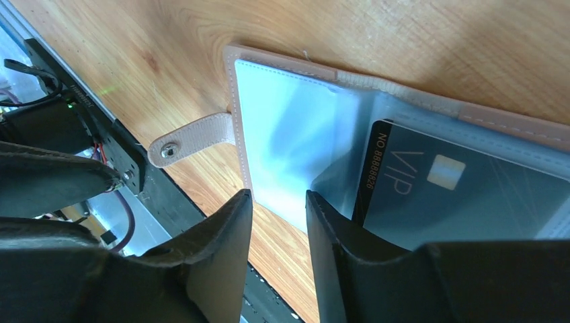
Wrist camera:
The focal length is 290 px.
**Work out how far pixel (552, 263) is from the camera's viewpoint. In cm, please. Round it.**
Roughly 3 cm.

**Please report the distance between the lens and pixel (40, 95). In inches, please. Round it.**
14 in or so.

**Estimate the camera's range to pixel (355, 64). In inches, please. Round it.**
4 in from the camera.

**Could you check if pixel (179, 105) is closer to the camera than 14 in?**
Yes

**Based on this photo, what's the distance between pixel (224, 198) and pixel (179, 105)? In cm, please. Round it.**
Estimated: 8 cm.

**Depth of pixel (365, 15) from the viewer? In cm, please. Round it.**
Around 9 cm.

